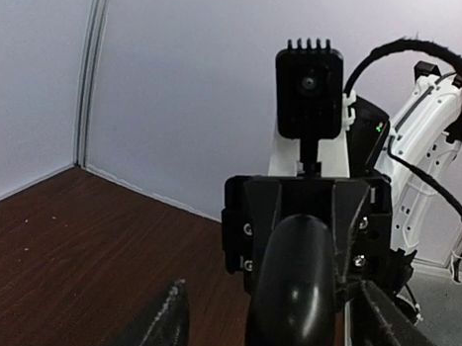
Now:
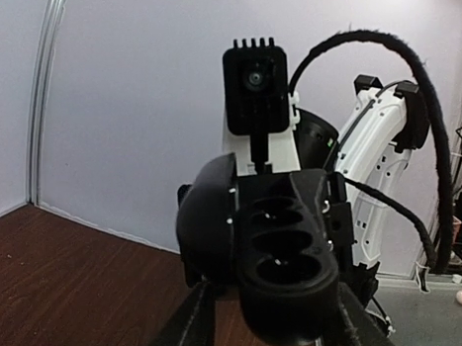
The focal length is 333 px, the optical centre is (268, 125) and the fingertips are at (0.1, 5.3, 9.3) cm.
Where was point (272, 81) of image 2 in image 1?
[326, 87]
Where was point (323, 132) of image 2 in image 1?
[372, 117]
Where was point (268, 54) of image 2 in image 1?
[324, 60]
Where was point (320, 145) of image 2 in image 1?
[368, 132]
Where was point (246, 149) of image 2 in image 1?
[296, 149]
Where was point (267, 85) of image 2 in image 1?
[320, 91]
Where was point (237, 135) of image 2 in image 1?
[287, 138]
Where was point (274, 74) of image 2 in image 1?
[328, 81]
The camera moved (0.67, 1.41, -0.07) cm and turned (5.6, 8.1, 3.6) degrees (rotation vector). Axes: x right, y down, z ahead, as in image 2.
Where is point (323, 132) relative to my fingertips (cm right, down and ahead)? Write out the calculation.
Match in image 1: (372, 117)
Lens distortion: too large to triangulate
Depth by eye ≈ 27.2 cm
Right of the camera = (x - centre x) * depth / focal length = (323 - 268) * 27.2 / 333 = 4.5 cm
Down from the camera = (y - centre y) * depth / focal length = (132 - 125) * 27.2 / 333 = 0.6 cm
From the fingertips = (right, down, depth) - fingertips = (4.5, 0.6, 27.2) - (0.1, 5.3, 9.3) = (4.4, -4.7, 17.9) cm
Between the fingers? no
